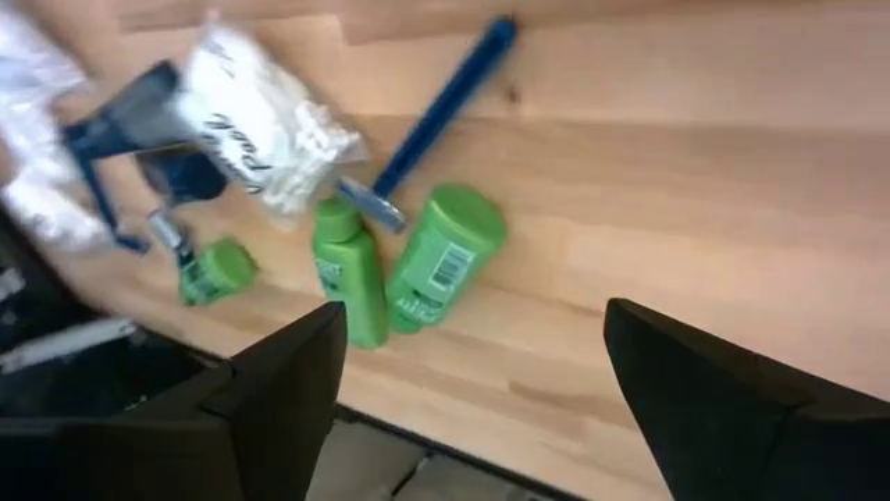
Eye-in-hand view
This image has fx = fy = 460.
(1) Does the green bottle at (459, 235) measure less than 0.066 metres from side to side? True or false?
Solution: true
